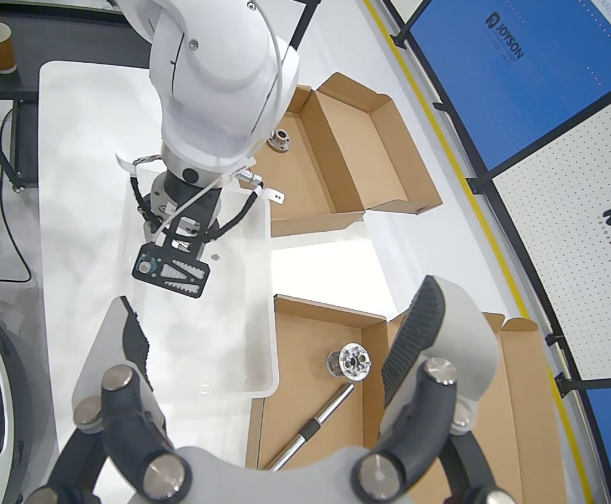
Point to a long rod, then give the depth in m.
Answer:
(321, 419), 0.429 m

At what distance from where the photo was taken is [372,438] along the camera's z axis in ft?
1.454

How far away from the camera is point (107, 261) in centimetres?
38.9

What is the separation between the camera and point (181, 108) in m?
0.219

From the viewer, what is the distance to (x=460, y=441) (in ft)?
0.250

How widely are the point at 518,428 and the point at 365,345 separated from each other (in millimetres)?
268

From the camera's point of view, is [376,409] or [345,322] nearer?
[376,409]

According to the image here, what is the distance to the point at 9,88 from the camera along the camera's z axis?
0.589m

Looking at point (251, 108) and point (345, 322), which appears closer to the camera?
point (251, 108)

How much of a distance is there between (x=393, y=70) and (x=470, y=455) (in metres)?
2.616

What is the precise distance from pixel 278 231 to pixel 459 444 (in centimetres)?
46.6

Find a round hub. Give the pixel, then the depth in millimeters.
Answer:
(350, 364), 446 millimeters

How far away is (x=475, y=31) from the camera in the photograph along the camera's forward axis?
6.559ft

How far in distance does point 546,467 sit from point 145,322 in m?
0.634

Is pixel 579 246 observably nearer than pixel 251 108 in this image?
No

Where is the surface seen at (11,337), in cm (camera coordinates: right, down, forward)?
(-85.6, 25.1, 73.0)

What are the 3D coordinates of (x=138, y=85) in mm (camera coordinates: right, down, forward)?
(-329, -324, 541)

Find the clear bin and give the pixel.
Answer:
(268,340)

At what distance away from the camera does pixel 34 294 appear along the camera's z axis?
80.0 centimetres

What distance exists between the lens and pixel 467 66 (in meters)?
2.078
